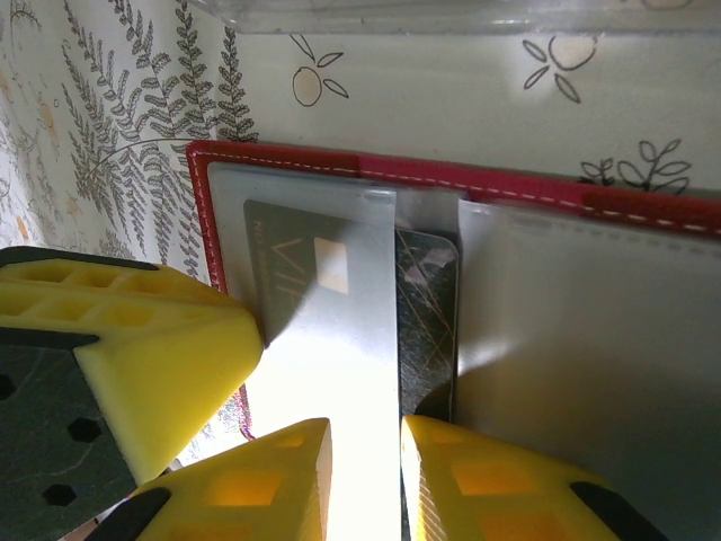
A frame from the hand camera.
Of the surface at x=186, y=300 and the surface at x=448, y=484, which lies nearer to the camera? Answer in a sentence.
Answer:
Pretty sure it's the surface at x=448, y=484.
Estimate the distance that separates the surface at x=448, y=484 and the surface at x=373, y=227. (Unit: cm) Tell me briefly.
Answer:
Roughly 4.4 centimetres in a straight line.
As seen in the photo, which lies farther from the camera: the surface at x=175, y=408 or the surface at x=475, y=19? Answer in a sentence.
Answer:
The surface at x=175, y=408 is deeper.
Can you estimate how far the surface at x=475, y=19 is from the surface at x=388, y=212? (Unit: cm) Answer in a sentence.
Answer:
It comes to 3.3 centimetres.
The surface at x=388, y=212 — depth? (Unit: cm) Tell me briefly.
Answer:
Approximately 7.8 centimetres.
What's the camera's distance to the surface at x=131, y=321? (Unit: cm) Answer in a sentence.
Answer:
Its depth is about 10.0 centimetres.
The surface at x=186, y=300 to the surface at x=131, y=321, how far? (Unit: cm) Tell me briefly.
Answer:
Looks like 1.3 centimetres.
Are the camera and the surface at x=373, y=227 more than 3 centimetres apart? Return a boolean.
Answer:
True
